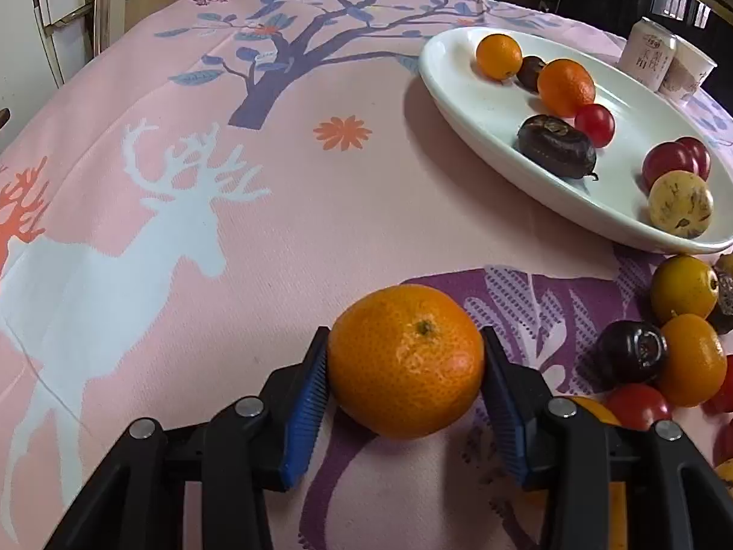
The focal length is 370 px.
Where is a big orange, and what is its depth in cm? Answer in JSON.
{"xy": [404, 353], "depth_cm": 9.1}
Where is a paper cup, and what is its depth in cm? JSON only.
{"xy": [692, 65], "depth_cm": 32.0}
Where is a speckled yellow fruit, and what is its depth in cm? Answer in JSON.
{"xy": [685, 282], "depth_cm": 13.0}
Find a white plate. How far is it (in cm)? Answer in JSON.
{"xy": [485, 111], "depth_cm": 22.6}
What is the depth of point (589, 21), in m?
2.07
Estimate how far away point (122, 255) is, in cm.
12.6
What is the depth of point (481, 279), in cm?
15.2
